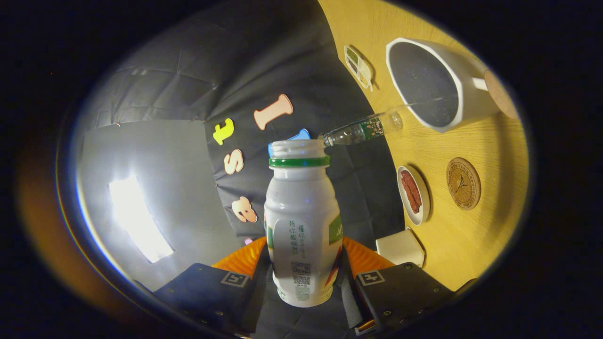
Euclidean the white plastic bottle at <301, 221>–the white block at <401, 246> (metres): 0.445
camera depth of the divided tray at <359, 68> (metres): 0.350
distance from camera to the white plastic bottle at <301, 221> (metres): 0.082
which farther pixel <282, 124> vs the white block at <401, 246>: pixel <282, 124>
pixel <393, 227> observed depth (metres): 0.685
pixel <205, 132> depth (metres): 1.123
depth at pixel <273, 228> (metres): 0.087
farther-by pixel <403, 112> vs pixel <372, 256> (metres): 0.180
